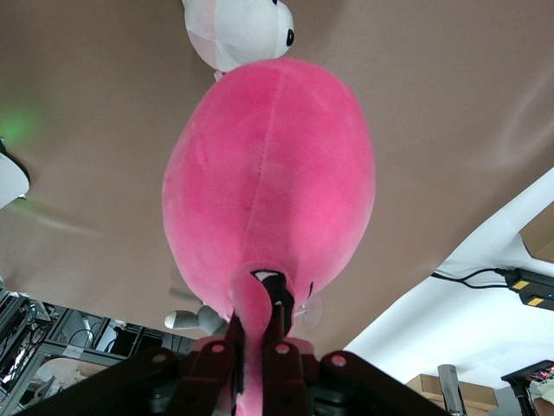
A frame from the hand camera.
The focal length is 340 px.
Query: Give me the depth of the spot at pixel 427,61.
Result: Approx. 0.461 m.
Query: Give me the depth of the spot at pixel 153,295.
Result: Approx. 1.051 m.
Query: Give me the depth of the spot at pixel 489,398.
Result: Approx. 1.272 m.
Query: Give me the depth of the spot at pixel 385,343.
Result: Approx. 1.141 m.
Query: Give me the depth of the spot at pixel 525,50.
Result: Approx. 0.435 m.
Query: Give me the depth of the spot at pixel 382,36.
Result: Approx. 0.447 m.
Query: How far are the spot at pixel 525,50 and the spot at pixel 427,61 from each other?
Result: Approx. 0.120 m.
